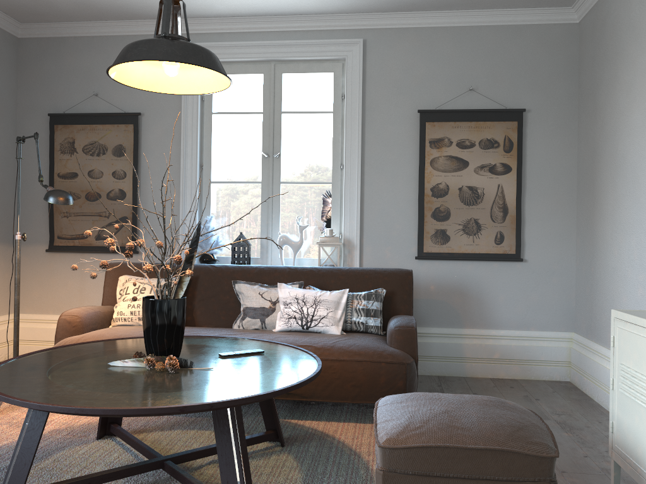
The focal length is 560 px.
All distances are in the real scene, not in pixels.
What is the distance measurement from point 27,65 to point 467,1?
11.7 ft

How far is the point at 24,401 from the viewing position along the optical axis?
1734 millimetres

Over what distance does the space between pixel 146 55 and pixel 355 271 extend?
2080 mm

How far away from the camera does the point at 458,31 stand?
167 inches

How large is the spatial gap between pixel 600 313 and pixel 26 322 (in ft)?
14.3

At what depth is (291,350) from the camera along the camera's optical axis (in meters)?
2.61

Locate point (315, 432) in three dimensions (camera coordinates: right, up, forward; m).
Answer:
(-0.04, -1.00, 2.90)

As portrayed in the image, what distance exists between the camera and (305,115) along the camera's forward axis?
14.5 ft

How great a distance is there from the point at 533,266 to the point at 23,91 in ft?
14.2

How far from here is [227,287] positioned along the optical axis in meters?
3.80

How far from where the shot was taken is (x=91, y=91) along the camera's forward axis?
4583 mm

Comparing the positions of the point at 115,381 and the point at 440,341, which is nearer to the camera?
the point at 115,381

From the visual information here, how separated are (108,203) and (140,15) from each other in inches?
59.1

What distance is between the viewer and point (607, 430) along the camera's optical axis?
119 inches

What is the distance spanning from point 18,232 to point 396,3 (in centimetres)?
301

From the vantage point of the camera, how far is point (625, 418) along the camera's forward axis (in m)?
2.03

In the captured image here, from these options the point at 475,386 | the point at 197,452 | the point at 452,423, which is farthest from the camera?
the point at 475,386

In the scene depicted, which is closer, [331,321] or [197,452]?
[197,452]

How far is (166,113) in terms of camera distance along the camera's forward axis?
4508 millimetres

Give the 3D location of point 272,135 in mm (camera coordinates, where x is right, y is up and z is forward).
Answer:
(-403, 815, 4439)

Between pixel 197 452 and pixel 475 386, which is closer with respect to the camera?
pixel 197 452

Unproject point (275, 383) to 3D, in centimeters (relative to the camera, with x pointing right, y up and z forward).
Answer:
(-17, -52, 201)

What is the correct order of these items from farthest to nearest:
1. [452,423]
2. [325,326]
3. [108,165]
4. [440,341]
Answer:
[108,165] > [440,341] > [325,326] > [452,423]
